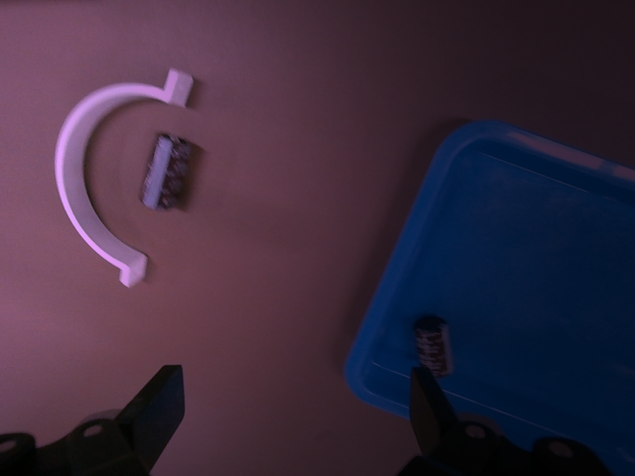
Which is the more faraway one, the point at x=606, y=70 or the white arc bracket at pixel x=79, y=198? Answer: The white arc bracket at pixel x=79, y=198.
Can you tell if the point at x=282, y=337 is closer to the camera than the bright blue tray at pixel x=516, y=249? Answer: No.
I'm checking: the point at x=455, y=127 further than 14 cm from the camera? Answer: Yes.
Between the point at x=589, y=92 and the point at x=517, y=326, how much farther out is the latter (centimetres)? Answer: 5.7 cm.
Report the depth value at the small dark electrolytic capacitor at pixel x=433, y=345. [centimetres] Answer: 32.4 cm.
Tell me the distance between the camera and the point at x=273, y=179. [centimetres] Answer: 33.6 cm.
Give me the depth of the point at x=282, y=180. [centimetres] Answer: 33.5 cm.
